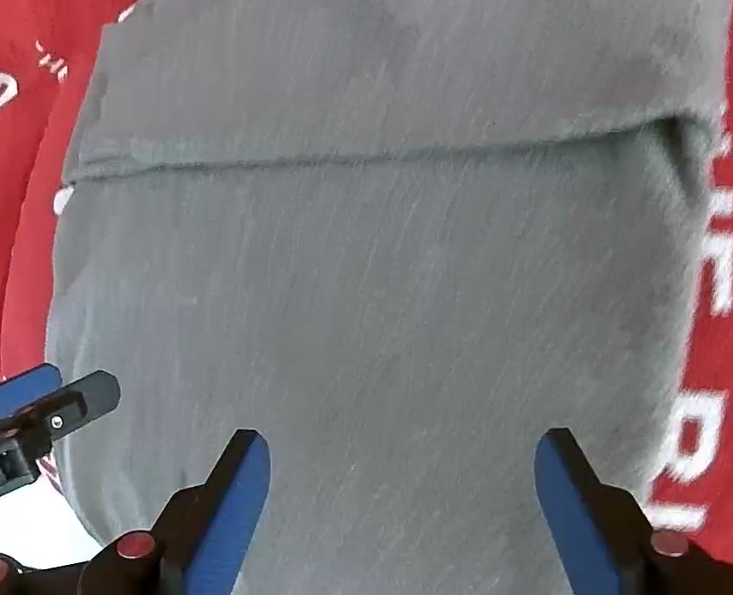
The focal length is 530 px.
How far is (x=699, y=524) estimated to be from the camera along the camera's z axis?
141 mm

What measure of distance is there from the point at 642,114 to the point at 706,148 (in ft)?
0.08

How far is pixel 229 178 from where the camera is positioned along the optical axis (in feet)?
0.87

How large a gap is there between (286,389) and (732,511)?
0.19 metres

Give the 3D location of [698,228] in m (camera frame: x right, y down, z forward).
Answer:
(0.105, -0.022, 0.143)

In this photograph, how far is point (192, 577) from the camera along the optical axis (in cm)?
7.2

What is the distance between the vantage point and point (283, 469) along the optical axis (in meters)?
0.23

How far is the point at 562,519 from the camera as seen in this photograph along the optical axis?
0.309ft

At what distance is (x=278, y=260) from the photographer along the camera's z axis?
0.24 metres

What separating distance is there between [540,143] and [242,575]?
0.25 metres

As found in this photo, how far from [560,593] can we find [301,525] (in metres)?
0.12

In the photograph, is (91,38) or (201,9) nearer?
(201,9)

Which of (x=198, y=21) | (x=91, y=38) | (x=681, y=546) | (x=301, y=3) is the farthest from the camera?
(x=91, y=38)

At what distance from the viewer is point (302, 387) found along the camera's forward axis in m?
0.23

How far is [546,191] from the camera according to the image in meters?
0.18

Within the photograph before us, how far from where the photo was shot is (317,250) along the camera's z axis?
9.01 inches

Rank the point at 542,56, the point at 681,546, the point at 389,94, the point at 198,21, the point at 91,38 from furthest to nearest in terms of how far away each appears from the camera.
the point at 91,38
the point at 198,21
the point at 389,94
the point at 542,56
the point at 681,546

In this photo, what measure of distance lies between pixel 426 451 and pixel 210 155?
0.637 feet

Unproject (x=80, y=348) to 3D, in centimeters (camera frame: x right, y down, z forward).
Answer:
(-19.9, 3.4, 32.8)

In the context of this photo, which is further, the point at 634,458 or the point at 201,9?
the point at 201,9

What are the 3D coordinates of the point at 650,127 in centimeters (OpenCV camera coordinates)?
(9.7, -6.0, 15.7)

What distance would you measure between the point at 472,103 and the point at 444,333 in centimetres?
9.2

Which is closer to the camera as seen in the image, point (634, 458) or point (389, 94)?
point (634, 458)
